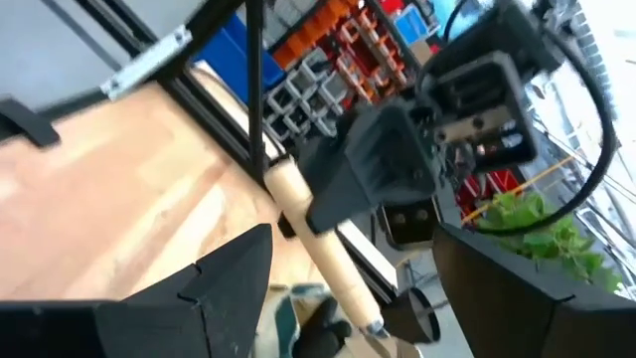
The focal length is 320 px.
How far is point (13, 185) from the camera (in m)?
0.300
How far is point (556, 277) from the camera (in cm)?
6.5
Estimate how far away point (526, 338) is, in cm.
6.3
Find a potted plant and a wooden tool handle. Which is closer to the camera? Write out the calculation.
Potted plant: at (555, 244), depth ~ 47.6 cm
Wooden tool handle: at (285, 183), depth ~ 15.4 cm
Compare the depths: 15.4 < 47.6
Closer: wooden tool handle
